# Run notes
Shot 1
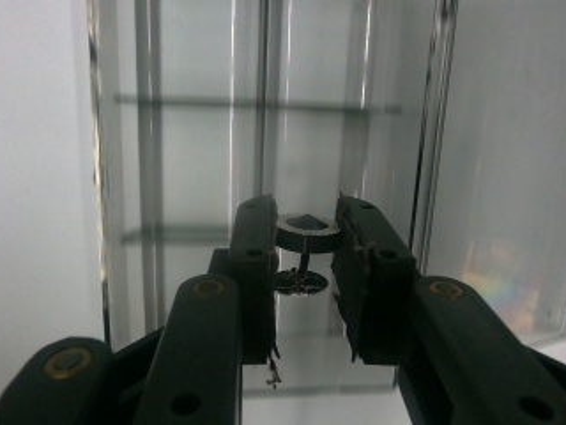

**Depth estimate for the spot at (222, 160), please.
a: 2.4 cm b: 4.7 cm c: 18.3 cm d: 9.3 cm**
c: 18.3 cm

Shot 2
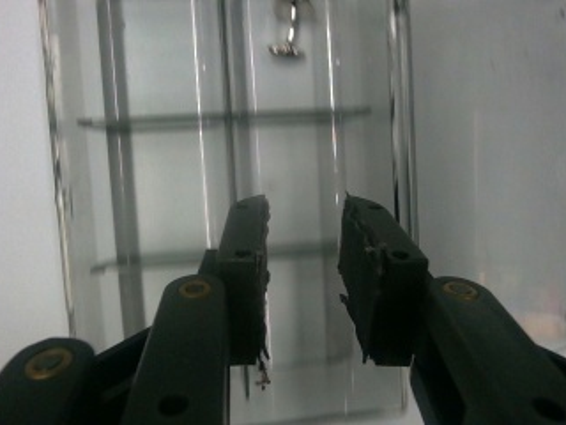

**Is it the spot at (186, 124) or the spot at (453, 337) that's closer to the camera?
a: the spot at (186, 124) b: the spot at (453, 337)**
b: the spot at (453, 337)

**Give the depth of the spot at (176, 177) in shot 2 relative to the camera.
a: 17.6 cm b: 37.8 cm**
a: 17.6 cm

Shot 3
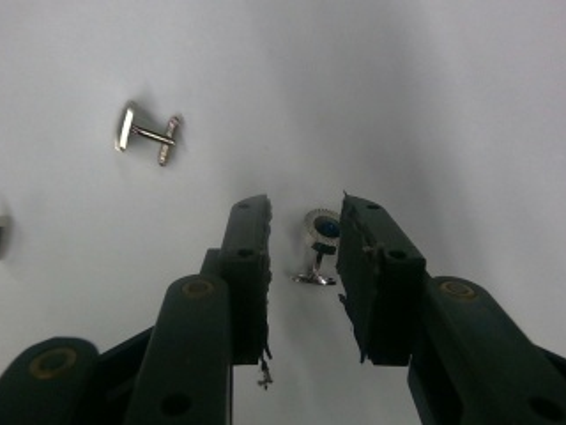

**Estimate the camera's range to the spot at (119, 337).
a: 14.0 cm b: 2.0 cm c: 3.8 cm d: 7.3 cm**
a: 14.0 cm

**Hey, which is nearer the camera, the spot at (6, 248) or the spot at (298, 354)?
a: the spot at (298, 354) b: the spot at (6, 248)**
b: the spot at (6, 248)

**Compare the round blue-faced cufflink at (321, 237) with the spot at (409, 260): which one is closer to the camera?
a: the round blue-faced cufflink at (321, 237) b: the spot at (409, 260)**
b: the spot at (409, 260)

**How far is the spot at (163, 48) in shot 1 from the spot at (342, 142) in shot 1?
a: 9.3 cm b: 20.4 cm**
a: 9.3 cm

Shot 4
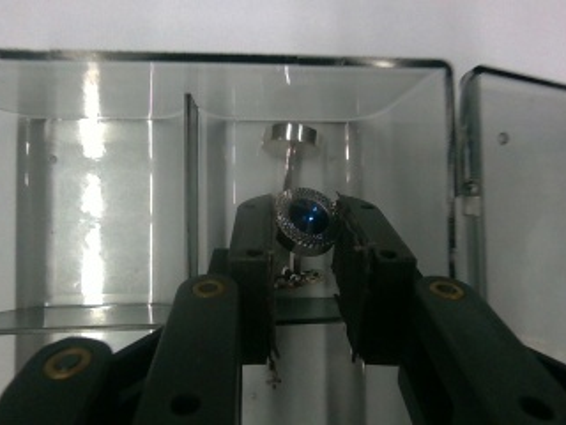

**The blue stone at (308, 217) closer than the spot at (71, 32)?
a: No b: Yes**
b: Yes

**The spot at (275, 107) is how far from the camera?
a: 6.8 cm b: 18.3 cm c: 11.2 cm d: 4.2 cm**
c: 11.2 cm

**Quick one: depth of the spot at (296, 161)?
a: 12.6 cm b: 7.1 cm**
a: 12.6 cm

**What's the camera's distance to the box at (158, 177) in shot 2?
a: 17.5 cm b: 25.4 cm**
a: 17.5 cm

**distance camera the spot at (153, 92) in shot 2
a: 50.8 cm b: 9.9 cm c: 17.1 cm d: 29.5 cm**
c: 17.1 cm

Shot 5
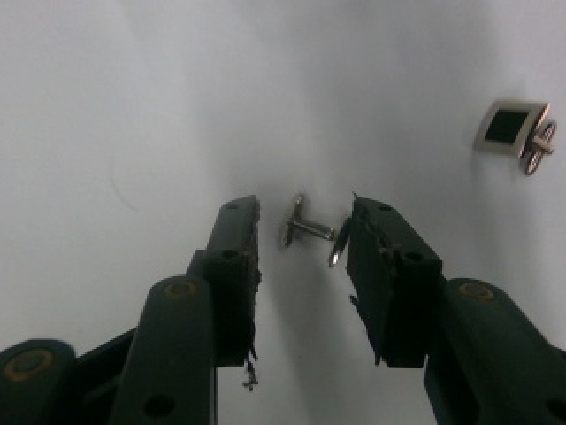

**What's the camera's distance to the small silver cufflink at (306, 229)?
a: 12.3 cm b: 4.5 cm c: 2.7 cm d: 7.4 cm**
a: 12.3 cm

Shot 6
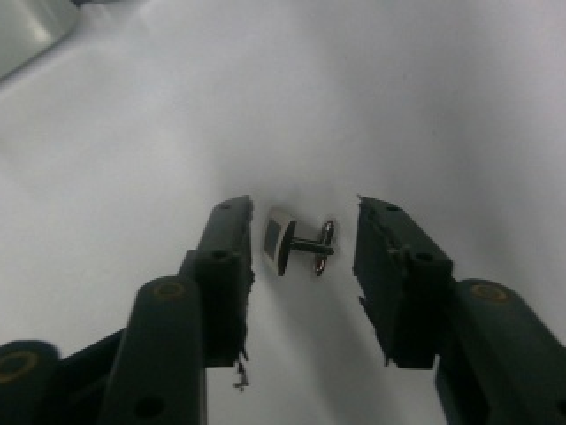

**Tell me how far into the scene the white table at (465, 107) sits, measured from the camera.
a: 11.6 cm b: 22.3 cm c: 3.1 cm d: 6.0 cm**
a: 11.6 cm

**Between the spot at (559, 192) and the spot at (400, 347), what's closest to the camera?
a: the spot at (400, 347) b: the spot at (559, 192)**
a: the spot at (400, 347)

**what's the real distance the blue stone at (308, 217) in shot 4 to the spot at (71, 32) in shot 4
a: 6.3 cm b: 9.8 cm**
b: 9.8 cm

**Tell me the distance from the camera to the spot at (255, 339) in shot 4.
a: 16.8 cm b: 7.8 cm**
b: 7.8 cm

